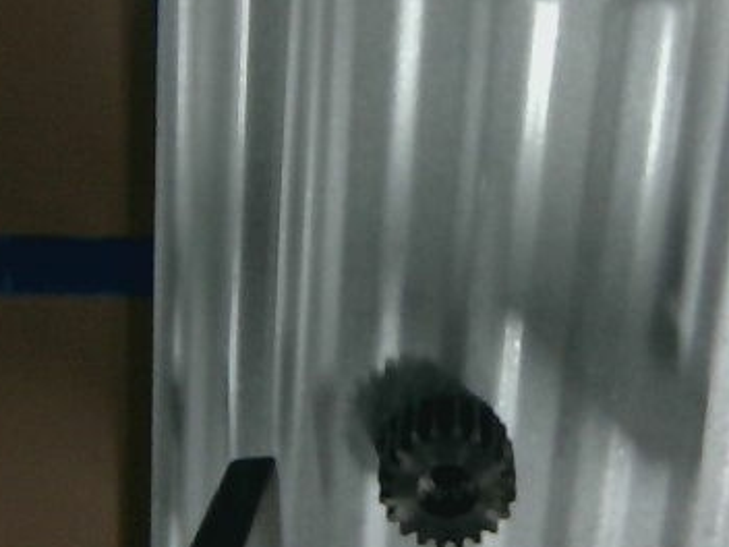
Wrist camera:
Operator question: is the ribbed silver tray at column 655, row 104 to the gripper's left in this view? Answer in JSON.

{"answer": false}

